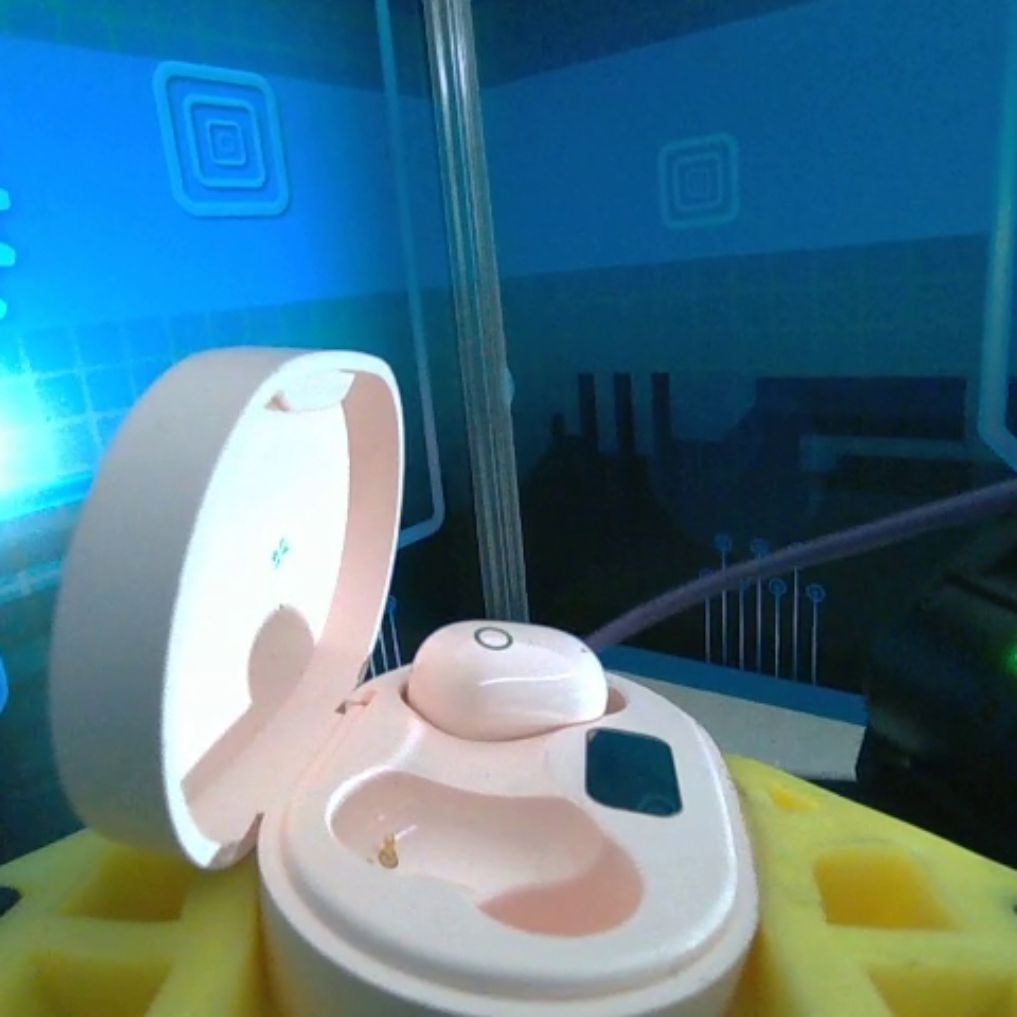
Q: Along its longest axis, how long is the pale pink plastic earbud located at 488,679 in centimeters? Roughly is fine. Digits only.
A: 2
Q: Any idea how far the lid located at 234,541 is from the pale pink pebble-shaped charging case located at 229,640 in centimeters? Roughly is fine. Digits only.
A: 1
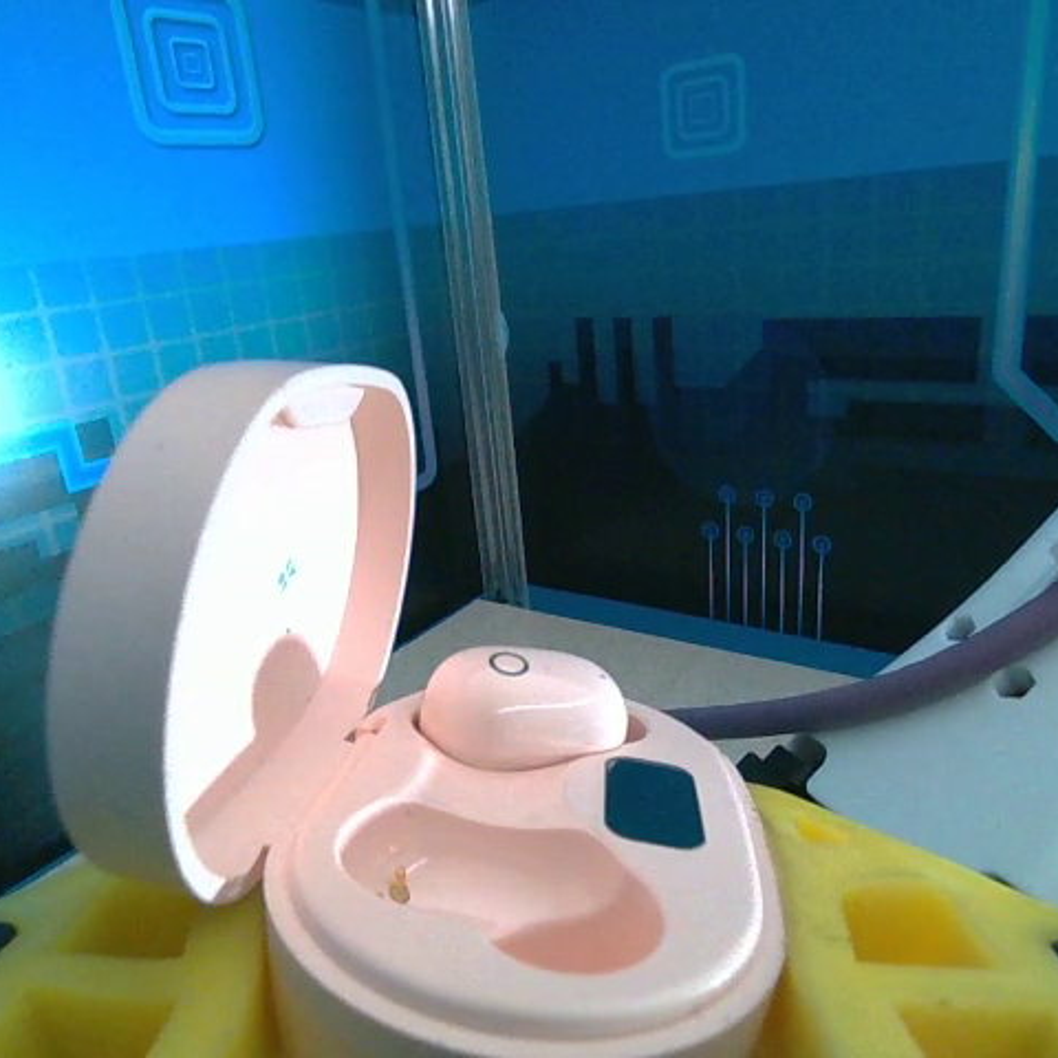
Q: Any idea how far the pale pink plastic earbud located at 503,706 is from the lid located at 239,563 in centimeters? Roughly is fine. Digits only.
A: 3
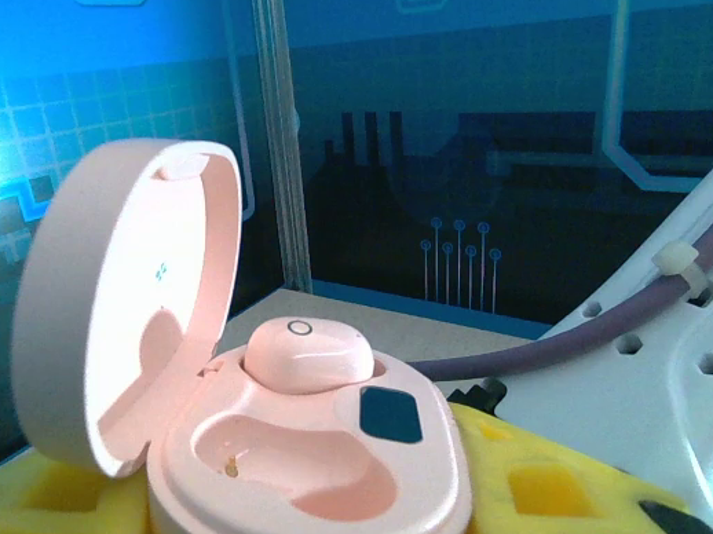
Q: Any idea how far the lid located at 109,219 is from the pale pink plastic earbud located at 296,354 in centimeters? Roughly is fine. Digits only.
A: 4
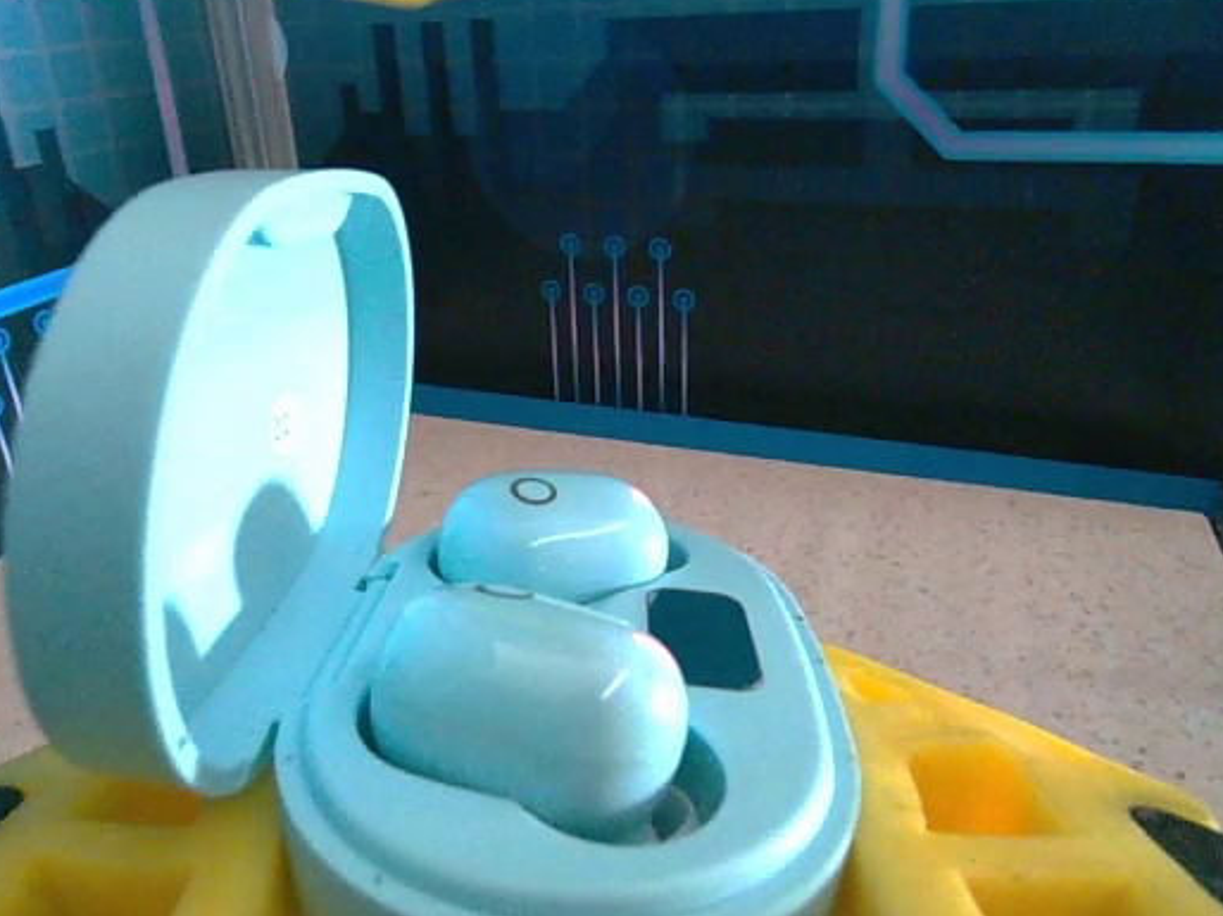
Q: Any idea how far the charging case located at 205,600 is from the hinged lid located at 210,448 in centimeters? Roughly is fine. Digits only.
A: 1
